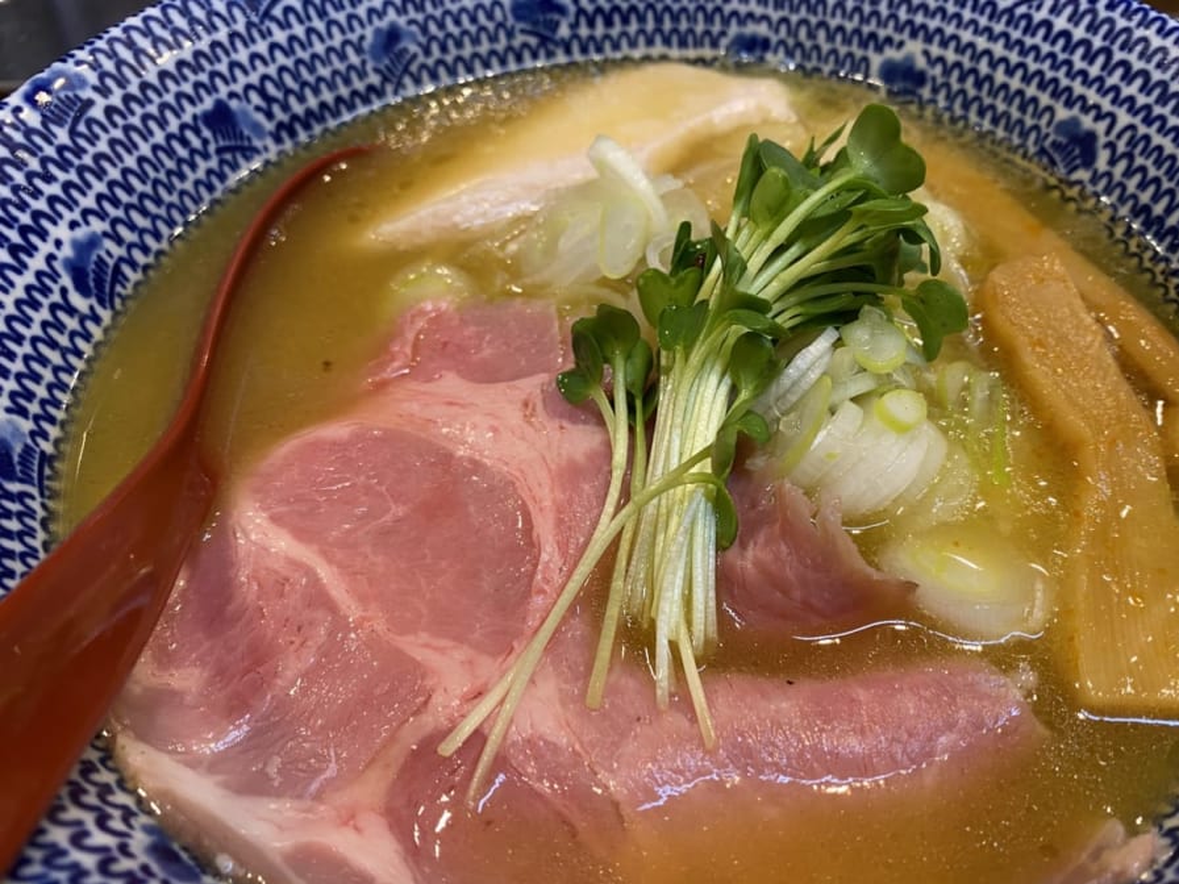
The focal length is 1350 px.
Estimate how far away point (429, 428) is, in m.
0.203
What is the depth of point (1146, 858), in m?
0.165
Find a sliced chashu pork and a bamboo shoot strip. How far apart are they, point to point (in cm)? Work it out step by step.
Sliced chashu pork: at (576, 787), depth ≈ 17.1 cm
Bamboo shoot strip: at (1108, 504), depth ≈ 19.9 cm
Gap in the image plane ≈ 8.4 cm
Depth gap = 19.9 − 17.1 = 2.8 cm
Distance = √(gap in the image plane² + depth gap²) = √(8.4² + 2.8²) = 8.9 cm
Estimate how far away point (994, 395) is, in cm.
21.2
